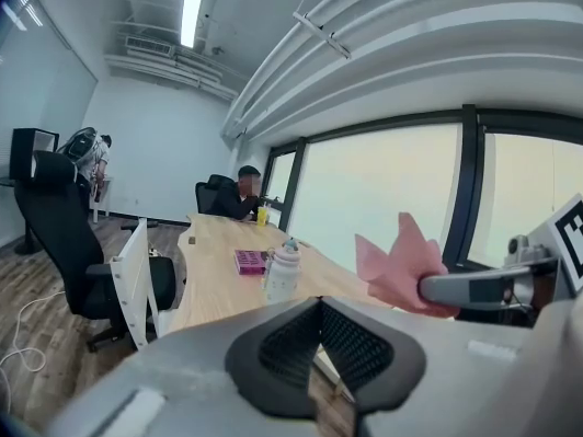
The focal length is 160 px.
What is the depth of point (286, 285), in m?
0.37
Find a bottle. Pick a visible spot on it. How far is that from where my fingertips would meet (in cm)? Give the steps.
Where the fingertips would meet: at (323, 285), depth ≈ 11.0 cm
Bottle: at (283, 271), depth ≈ 37.1 cm
Forward = object depth - fingertip depth = 37.1 - 11.0 = 26.1 cm
Right of the fingertips ≈ -7.6 cm
Down from the fingertips ≈ 9.1 cm
Distance = √(forward² + right² + down²) = √(26.1² + (-7.6)² + 9.1²) = 28.7 cm
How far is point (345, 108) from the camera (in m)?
1.14
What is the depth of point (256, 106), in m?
1.72
